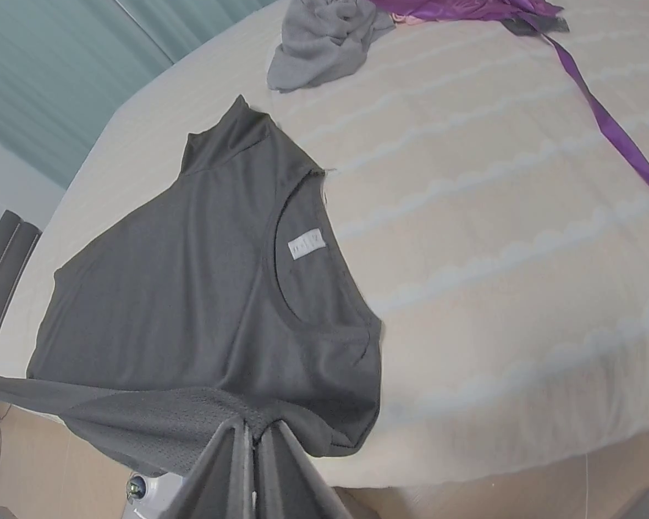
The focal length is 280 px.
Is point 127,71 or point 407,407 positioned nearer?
point 407,407

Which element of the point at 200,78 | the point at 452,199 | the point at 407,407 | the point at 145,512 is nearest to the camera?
the point at 407,407

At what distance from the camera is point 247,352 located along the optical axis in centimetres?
22.3

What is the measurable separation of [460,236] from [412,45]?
1.107 ft

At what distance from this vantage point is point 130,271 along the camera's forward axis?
345mm

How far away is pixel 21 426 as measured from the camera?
34.09 inches

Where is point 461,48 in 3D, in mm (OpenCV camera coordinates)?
(202, -282, 336)

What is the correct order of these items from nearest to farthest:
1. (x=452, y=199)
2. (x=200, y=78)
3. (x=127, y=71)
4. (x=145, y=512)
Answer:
(x=452, y=199) → (x=145, y=512) → (x=200, y=78) → (x=127, y=71)

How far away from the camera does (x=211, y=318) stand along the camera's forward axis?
0.254 metres

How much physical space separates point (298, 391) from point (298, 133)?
307 mm

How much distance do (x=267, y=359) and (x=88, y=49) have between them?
2.048 meters

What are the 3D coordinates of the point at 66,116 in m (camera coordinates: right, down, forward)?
(-1.765, -1.090, 1.376)

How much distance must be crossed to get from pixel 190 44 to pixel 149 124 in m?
0.986

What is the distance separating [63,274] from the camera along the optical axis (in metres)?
0.442

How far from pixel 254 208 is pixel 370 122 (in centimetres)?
16.7

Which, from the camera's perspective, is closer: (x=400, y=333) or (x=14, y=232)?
(x=400, y=333)

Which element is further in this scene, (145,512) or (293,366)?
(145,512)

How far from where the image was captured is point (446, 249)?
8.69 inches

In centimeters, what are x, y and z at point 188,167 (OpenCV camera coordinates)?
(-21.3, -15.2, 41.3)

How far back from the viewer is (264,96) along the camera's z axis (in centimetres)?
45.4

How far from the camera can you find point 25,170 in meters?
1.519

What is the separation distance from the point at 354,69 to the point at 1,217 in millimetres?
2692

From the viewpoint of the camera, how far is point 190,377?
22.7 centimetres
